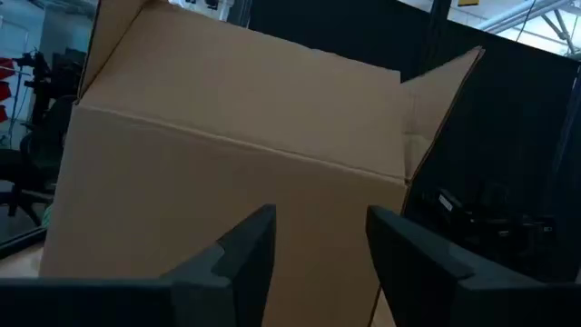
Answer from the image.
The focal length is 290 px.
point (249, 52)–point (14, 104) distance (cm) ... 297.1
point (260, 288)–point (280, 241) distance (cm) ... 15.4
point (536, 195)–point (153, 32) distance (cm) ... 149.6
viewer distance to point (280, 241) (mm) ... 232
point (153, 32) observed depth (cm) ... 24.8
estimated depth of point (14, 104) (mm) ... 2283
